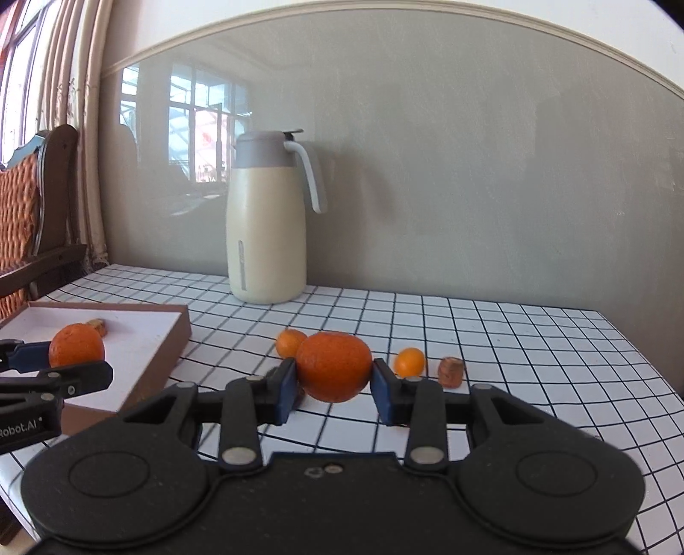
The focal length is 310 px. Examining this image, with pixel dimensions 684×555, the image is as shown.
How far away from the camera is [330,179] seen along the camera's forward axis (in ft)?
1.80

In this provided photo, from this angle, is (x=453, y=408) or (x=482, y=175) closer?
(x=453, y=408)

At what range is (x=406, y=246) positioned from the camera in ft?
1.83

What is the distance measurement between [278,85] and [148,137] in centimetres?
34.7

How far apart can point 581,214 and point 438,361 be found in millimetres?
416

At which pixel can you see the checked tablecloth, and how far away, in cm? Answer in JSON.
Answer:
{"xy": [513, 363], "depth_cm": 34.8}

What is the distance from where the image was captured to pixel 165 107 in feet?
1.85

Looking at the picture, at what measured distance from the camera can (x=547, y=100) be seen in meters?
0.40

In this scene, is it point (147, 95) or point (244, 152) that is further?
point (147, 95)

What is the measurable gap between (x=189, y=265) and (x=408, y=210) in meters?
0.49

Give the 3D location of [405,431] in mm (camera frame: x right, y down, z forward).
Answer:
(64, 124, 257)

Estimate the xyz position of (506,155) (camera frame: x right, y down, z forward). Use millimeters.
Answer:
(299, -236, 458)

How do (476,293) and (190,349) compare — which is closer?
(190,349)

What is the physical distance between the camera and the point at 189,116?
1.845 ft

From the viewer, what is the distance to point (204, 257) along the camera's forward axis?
0.67 meters

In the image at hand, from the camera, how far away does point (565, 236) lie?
0.47 meters

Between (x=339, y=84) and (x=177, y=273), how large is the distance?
50.4cm

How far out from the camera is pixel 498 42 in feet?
1.25

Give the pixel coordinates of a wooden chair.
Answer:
[39,205]

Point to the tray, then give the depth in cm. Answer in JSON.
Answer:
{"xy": [141, 342], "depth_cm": 36.9}
